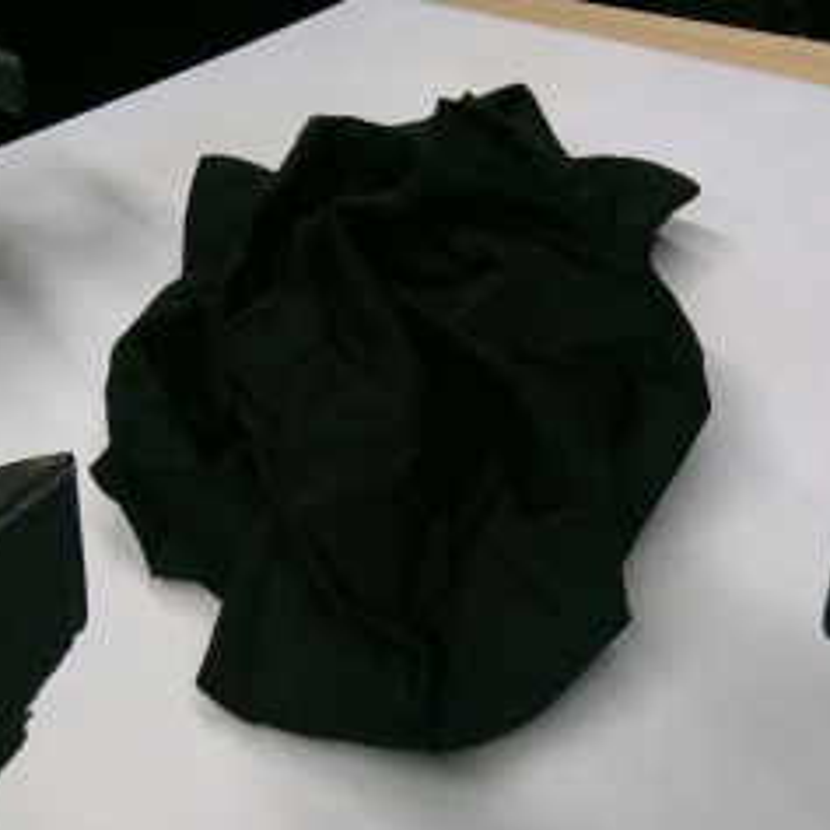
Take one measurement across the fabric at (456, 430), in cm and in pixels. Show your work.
Real span ≈ 17.3 cm
Endpoints: (143, 310), (653, 506)
Span in pixels = √((653 − 143)² + (506 − 310)²) = 546 px
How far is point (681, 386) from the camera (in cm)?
21.3
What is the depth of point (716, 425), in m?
0.236
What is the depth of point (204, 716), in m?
0.197
